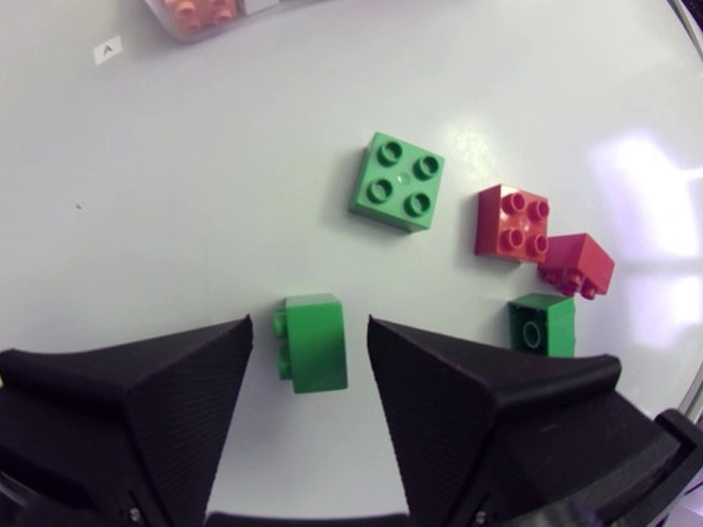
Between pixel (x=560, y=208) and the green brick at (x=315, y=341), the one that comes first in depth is the green brick at (x=315, y=341).
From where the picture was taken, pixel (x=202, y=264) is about 13 cm away.
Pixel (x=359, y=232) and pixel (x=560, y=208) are 12 cm apart.
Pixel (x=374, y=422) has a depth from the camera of 15 cm.
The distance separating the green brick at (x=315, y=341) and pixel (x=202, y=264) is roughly 6 cm.
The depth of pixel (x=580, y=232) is 17 cm.
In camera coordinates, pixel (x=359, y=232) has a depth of 14 cm.
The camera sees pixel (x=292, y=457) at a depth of 14 cm.
